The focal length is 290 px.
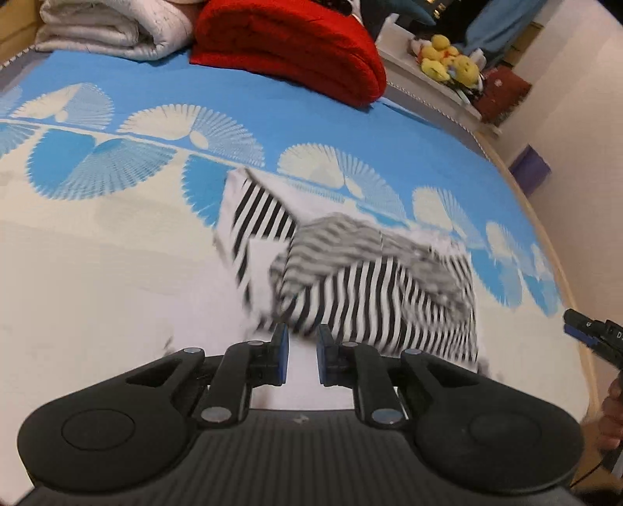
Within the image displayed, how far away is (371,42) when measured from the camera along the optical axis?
671mm

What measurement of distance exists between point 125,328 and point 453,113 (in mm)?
1625

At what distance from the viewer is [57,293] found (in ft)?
0.76

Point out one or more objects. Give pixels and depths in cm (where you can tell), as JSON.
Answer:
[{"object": "small black-and-white striped garment", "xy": [373, 280]}, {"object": "folded red blanket", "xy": [288, 46], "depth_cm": 60.0}]

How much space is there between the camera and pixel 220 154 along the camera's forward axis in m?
0.45

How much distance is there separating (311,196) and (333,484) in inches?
17.62

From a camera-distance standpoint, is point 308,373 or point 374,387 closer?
point 374,387

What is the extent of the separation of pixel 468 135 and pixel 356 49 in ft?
3.20

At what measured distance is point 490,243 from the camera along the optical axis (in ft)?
2.20

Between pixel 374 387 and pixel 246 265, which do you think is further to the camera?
pixel 246 265

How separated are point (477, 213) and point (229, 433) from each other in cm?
87.3

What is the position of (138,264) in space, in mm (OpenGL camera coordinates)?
(-191, -4, -294)

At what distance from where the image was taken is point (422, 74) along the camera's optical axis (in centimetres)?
109.1

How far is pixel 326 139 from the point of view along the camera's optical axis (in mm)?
610

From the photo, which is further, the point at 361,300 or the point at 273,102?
the point at 273,102

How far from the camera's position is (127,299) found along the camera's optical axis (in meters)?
0.27

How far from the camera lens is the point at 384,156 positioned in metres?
0.67

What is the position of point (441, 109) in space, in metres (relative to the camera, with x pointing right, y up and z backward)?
(0.707, 0.785, -1.231)
